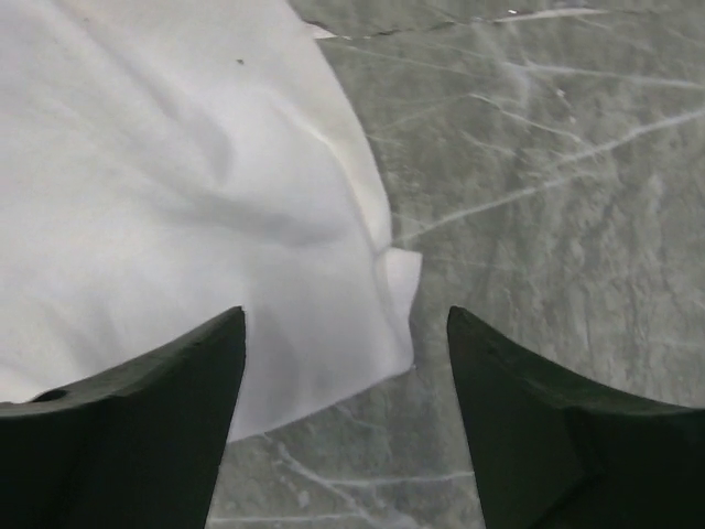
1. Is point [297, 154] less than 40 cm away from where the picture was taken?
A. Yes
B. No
A
